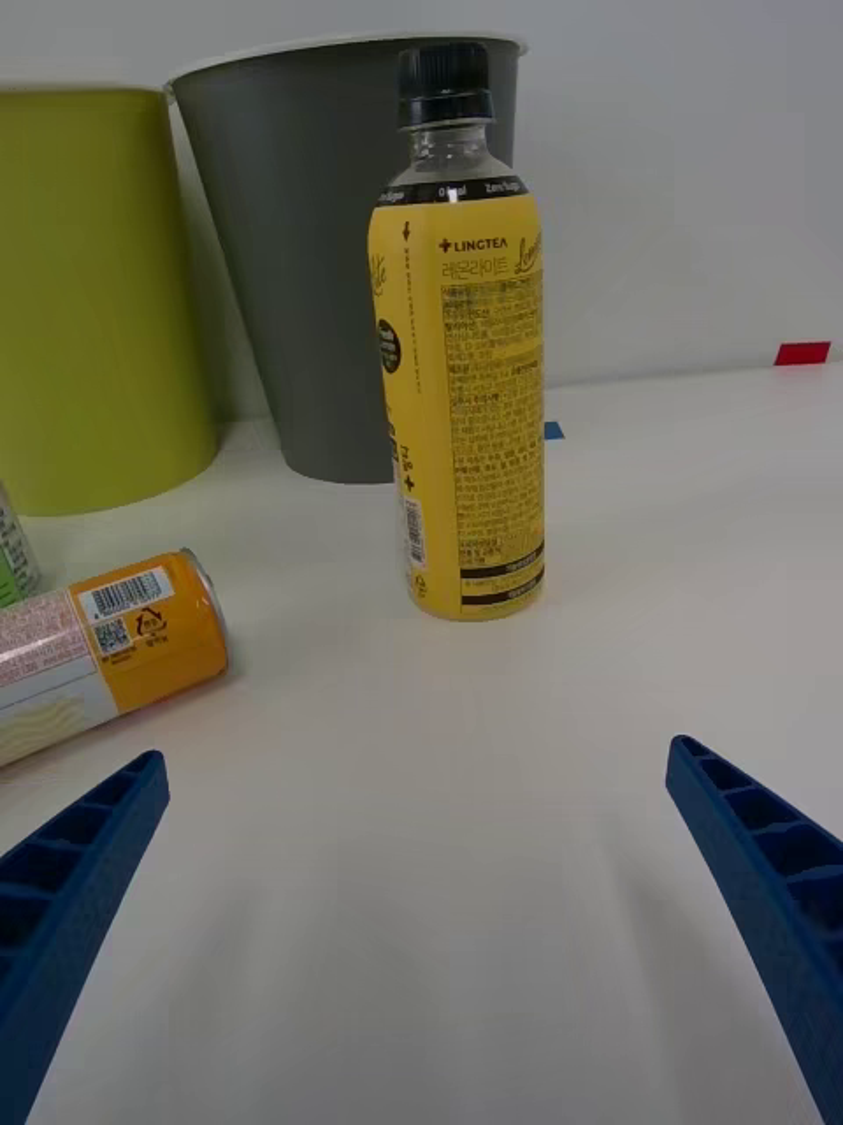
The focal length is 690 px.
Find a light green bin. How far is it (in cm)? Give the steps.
Location: (88, 299)
Endpoints: (111, 88), (111, 507)
Apparent size = 507 - 88 = 419 px
Physical size ≈ 23.1 cm
Distance from the camera = focal length × physical size / apparent size = 690 × 23.1 / 419 = 38.0 cm
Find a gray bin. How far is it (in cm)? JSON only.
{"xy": [315, 262], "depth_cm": 36.6}
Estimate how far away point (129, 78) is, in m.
0.450
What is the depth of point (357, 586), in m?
0.335
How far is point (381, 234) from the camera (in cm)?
23.0
